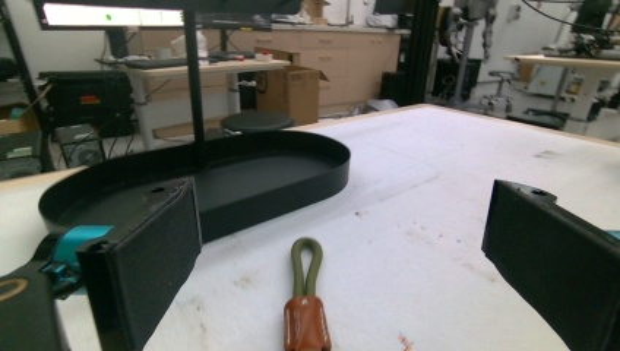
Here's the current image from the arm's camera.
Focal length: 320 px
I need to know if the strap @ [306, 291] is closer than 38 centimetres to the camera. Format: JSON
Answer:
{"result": true}
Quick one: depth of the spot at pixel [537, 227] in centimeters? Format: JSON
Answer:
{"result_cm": 7.2}
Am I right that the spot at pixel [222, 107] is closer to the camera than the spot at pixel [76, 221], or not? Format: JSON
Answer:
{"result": false}
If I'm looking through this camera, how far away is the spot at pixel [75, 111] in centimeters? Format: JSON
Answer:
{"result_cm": 228.5}
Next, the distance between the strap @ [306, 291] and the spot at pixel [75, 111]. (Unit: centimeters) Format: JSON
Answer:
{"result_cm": 274.2}
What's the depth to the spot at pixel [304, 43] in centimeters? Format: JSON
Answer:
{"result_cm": 311.5}
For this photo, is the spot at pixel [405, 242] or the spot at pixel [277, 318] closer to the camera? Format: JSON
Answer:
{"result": "spot at pixel [277, 318]"}
